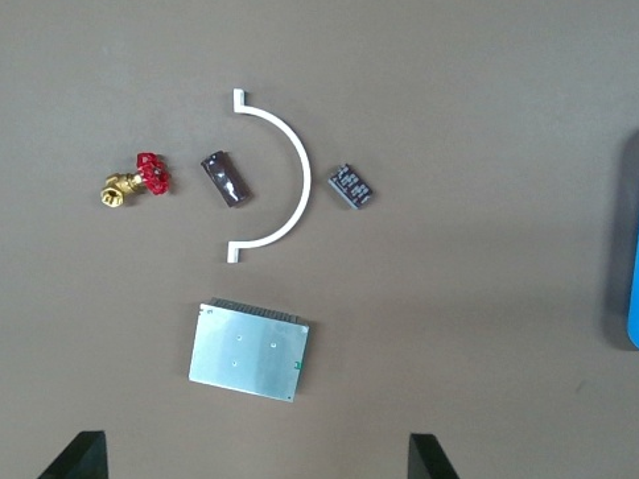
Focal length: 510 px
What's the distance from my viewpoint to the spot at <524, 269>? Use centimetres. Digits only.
62.2
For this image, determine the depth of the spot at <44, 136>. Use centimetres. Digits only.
60.2
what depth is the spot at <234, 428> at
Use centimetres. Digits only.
64.9
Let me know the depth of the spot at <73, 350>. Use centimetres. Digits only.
63.7
